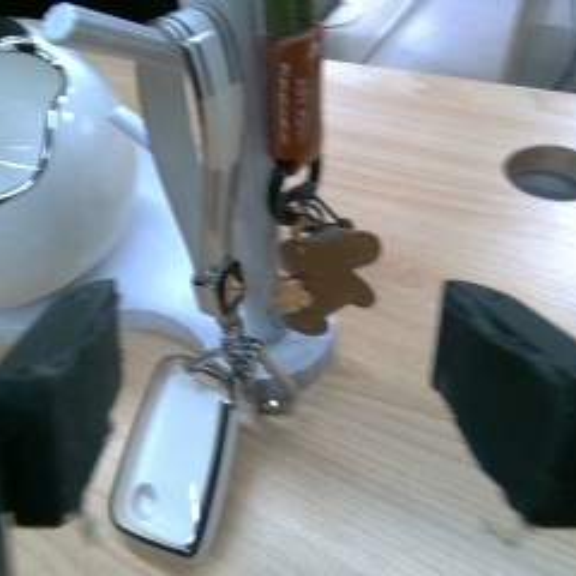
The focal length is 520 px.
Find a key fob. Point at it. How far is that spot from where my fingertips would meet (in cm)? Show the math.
Where the fingertips would meet: pixel (277, 317), depth: about 11.2 cm
Key fob: pixel (169, 488), depth: about 18.1 cm
Ahead = object depth - fingertip depth = 18.1 - 11.2 = 6.9 cm
Right of the fingertips: about -3.2 cm
Down from the fingertips: about 6.3 cm
Straight-line distance = sqrt(ahead^2 + right^2 + down^2) = sqrt(6.9^2 + (-3.2)^2 + 6.3^2) = 9.9 cm
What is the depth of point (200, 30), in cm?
12.2
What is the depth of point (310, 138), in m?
0.15
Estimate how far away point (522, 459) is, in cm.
7.3
